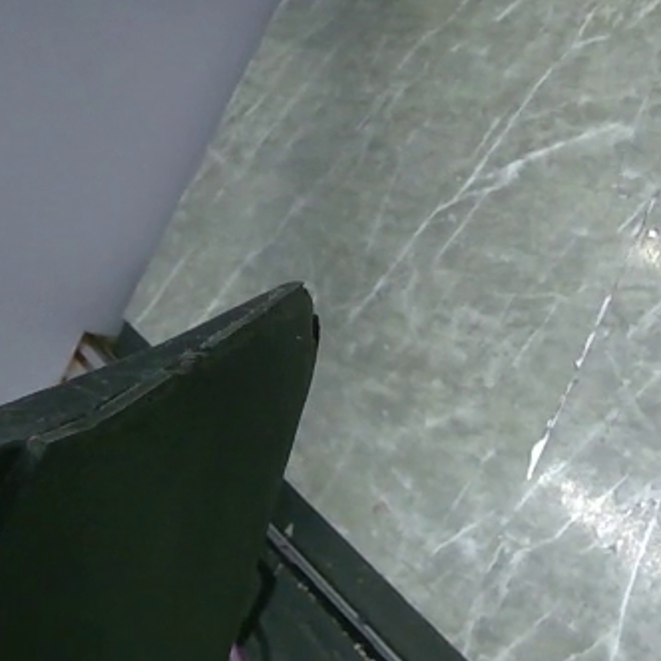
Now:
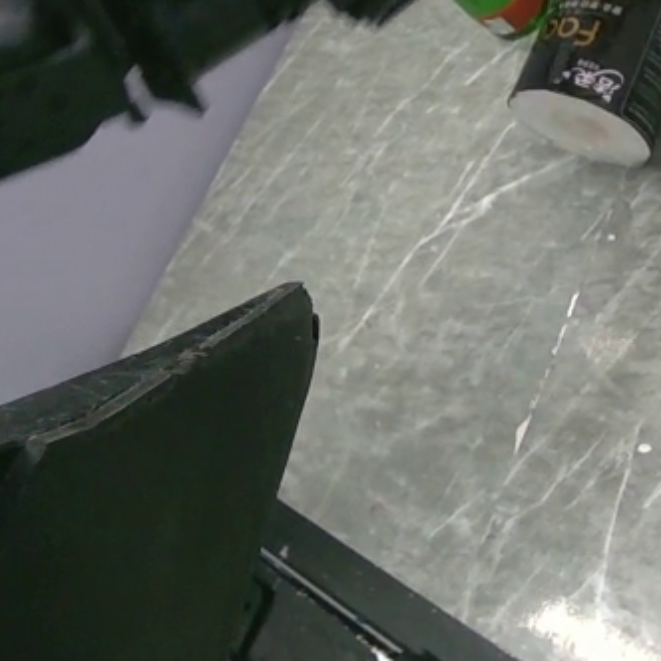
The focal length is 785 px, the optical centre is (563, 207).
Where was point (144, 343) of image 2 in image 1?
[157, 282]
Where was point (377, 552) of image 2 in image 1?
[378, 557]
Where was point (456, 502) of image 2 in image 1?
[463, 519]
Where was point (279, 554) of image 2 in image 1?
[285, 531]
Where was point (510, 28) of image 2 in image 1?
out of view
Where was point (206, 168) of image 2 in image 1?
[220, 89]
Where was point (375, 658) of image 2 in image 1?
out of view
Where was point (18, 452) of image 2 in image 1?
on the gripper
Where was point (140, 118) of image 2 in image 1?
moved
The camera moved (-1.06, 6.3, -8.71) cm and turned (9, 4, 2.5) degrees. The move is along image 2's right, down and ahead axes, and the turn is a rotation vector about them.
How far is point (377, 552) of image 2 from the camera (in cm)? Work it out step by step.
Match in image 1: (378, 557)
Lens distortion: small
Without the rotation = (378, 557) rotated by (-9, -4, -2.5) degrees = (319, 737)
Parallax in y = 737 - 552 = 185 px
Pixels from centre = 737 - 207 = 530 px
Depth = (focal length * move down - pixels from centre * move ahead) / parallax = (785 * 6.3 - 530 * (-8.71)) / 185 = (4945.5 - (-4616.3)) / 185 = 9561.8 / 185 = 51.7 cm
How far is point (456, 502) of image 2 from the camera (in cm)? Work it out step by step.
Match in image 1: (463, 519)
Lens distortion: small
Without the rotation = (463, 519) rotated by (-9, -4, -2.5) degrees = (414, 683)
Parallax in y = 683 - 502 = 181 px
Pixels from centre = 683 - 207 = 476 px
Depth = (focal length * move down - pixels from centre * move ahead) / parallax = (785 * 6.3 - 476 * (-8.71)) / 181 = (4945.5 - (-4145.96)) / 181 = 9091.46 / 181 = 50.2 cm
